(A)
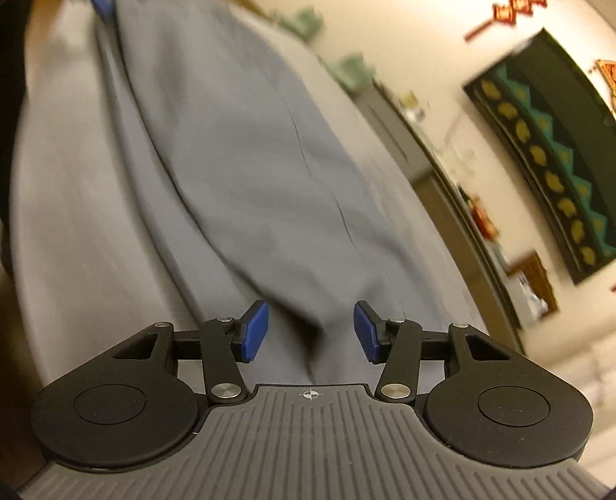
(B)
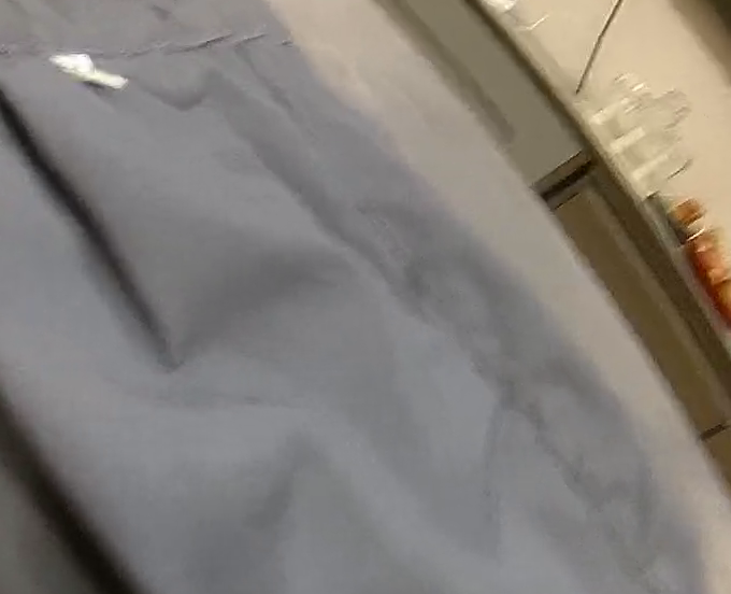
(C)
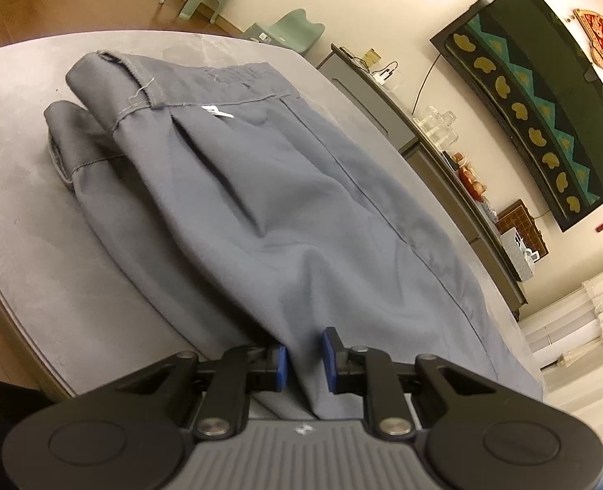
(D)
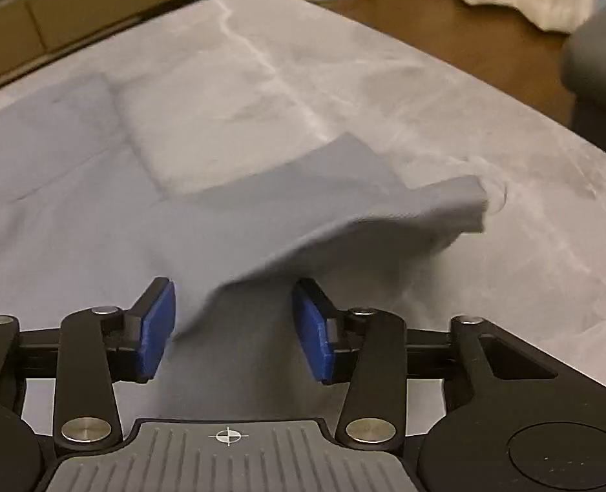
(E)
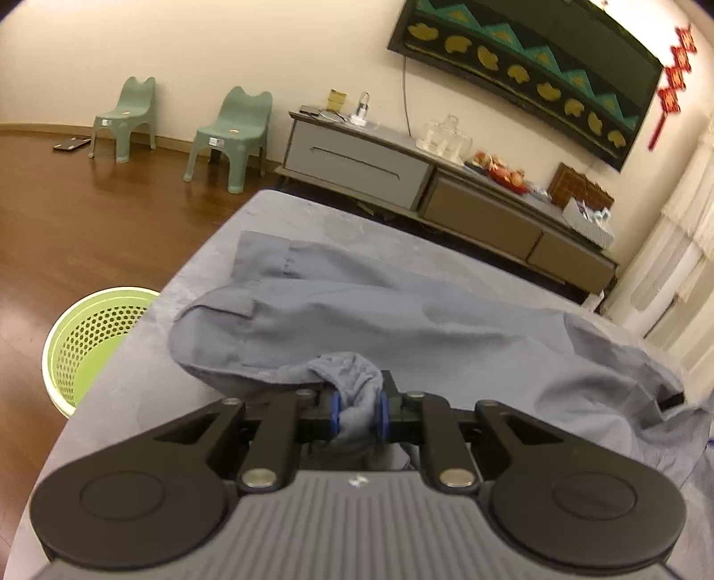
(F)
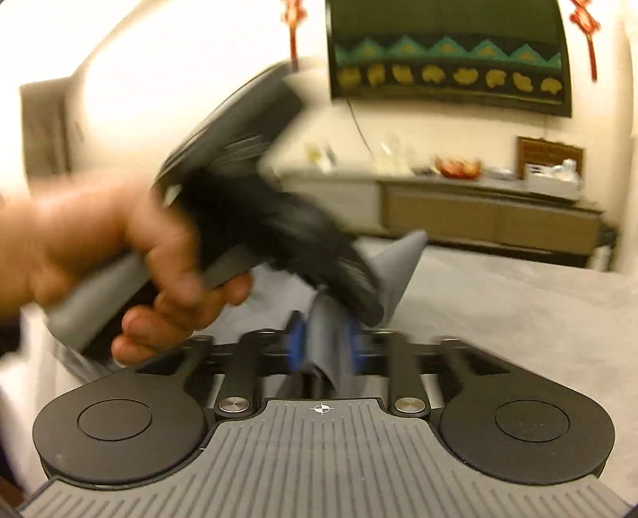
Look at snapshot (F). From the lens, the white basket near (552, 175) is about 1.04 metres away.
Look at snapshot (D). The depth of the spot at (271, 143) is 0.35 metres.
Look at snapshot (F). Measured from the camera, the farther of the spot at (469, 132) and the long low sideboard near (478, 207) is the spot at (469, 132).
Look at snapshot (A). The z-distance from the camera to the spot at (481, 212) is 1.42 metres.
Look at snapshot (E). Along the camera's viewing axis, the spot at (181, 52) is 1.32 metres out.
